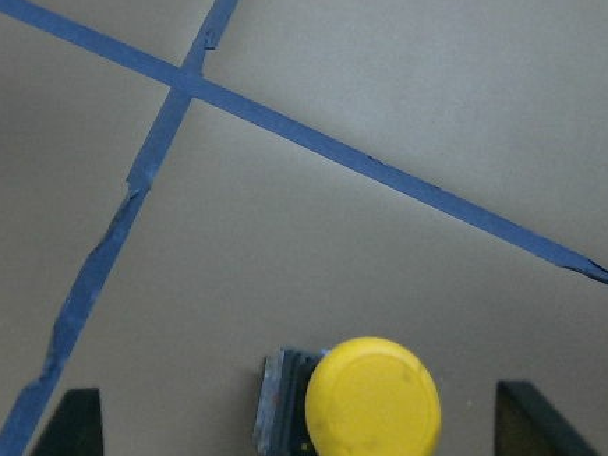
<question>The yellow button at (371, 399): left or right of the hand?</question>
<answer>right</answer>
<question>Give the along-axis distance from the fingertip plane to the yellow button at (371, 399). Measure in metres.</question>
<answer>around 0.015 metres</answer>
